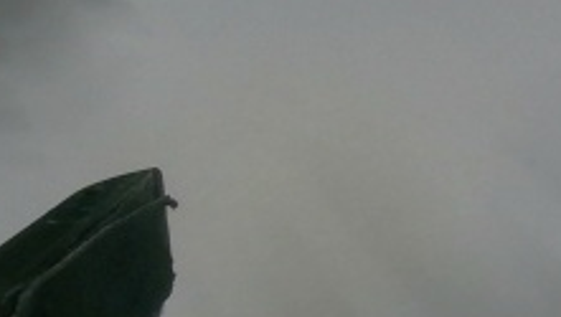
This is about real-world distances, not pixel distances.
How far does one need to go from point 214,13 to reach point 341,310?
211 millimetres

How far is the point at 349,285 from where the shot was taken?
219mm

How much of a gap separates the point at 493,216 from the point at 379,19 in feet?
0.50

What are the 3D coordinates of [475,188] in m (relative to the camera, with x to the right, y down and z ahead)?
(0.088, 0.014, 0.240)

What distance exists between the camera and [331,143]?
27.0 cm

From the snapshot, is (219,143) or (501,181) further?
(219,143)

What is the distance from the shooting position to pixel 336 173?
0.26 meters

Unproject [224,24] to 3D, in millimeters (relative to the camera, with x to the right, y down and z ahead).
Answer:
(-32, -81, 343)

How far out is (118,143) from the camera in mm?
288

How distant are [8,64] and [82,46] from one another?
0.04 meters

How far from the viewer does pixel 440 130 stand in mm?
265

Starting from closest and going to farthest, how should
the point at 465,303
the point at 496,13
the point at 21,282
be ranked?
the point at 21,282, the point at 465,303, the point at 496,13

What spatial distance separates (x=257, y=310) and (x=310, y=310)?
0.02 m

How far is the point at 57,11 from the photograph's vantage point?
0.37m

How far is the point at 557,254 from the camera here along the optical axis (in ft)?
0.70

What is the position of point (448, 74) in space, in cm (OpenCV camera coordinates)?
(9.1, -4.6, 29.1)

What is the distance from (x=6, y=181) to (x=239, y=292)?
13.0 centimetres

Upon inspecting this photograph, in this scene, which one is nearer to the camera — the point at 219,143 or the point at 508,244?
the point at 508,244

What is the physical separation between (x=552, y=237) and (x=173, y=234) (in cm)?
16.2

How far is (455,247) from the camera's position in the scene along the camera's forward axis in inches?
8.77

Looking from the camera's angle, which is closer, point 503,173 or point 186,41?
point 503,173

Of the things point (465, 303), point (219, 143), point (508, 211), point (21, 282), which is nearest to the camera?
point (21, 282)

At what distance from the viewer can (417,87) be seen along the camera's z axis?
0.29 m
